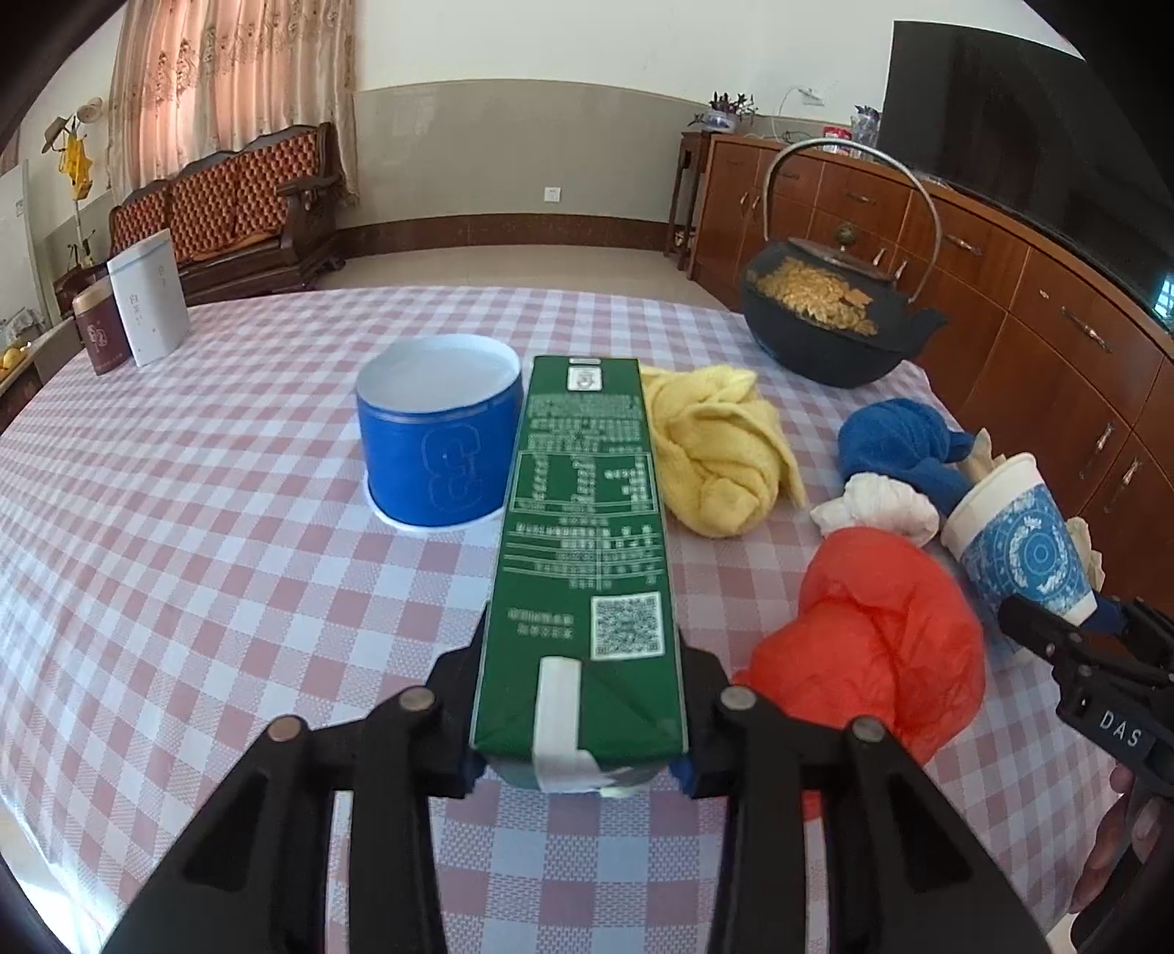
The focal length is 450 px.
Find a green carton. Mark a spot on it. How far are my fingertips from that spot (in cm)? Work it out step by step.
Where the fingertips would meet: pixel (573, 617), depth: about 13.1 cm
Green carton: pixel (580, 707), depth: about 7.2 cm
Ahead = object depth - fingertip depth = 7.2 - 13.1 = -5.9 cm
Right of the fingertips: about 0.1 cm
Down from the fingertips: about 0.1 cm
Total distance = sqrt(ahead^2 + right^2 + down^2) = sqrt((-5.9)^2 + 0.1^2 + 0.1^2) = 5.9 cm
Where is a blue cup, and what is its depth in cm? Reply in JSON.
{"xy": [438, 402], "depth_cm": 15.4}
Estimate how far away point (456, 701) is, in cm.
7.6
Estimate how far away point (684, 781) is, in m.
0.068
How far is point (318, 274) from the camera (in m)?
1.806
